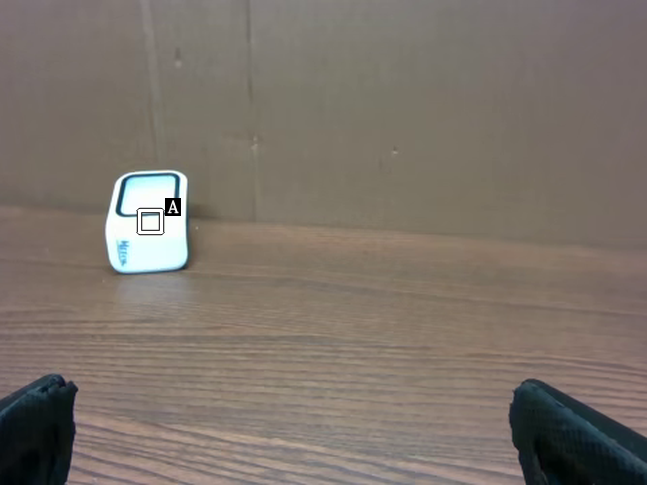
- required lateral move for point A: Left
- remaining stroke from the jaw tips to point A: 0.394 m
